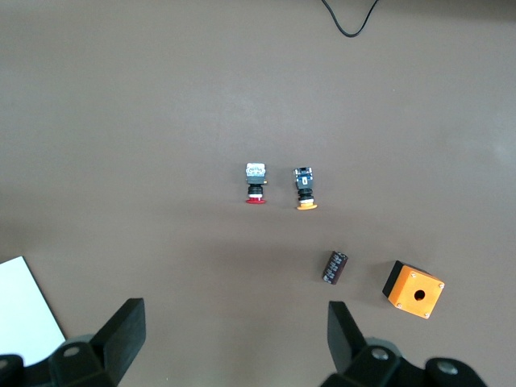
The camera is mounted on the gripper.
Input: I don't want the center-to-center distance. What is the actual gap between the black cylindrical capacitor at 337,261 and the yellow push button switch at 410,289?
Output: Roughly 9.8 centimetres.
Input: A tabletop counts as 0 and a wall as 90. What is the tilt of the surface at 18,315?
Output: Roughly 88 degrees.
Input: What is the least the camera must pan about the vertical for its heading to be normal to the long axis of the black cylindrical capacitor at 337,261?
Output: Roughly 66 degrees.
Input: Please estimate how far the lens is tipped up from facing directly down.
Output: Roughly 7 degrees.
